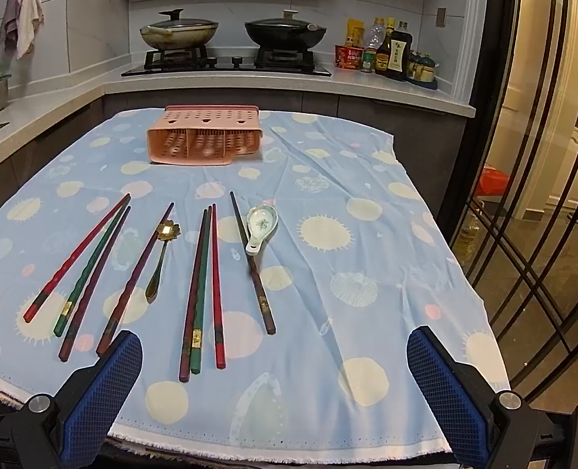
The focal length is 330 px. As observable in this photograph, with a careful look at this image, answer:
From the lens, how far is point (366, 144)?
685 mm

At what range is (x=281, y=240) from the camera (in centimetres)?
37.9

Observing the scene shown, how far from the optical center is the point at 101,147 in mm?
569

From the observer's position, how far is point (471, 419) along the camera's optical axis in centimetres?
6.6

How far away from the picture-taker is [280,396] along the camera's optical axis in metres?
0.226

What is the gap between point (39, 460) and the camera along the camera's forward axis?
42 millimetres

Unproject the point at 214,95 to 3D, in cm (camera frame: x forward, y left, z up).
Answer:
(98.3, 23.8, 45.4)

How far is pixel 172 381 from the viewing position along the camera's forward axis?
0.223m

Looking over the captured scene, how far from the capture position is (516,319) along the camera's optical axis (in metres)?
0.870

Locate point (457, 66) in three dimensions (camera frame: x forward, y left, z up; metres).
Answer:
(1.071, -0.679, 0.674)

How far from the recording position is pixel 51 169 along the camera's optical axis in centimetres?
48.6

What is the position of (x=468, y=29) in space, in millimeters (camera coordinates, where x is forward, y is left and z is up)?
(939, -697, 789)

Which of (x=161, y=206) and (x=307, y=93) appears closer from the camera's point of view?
(x=161, y=206)

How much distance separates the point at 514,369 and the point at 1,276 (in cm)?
131.2

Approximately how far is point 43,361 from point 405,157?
3.986 feet

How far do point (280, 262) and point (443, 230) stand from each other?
49.51 inches

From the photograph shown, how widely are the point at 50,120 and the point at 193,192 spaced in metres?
0.560

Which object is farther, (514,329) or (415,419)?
(514,329)

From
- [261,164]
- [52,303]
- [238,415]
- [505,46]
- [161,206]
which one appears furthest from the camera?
[505,46]

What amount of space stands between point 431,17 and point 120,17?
1.466 metres

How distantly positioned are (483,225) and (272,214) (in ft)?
3.422

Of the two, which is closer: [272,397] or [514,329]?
[272,397]

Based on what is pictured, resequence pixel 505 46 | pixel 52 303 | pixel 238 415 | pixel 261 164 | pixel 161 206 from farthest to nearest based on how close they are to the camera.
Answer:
pixel 505 46, pixel 261 164, pixel 161 206, pixel 52 303, pixel 238 415
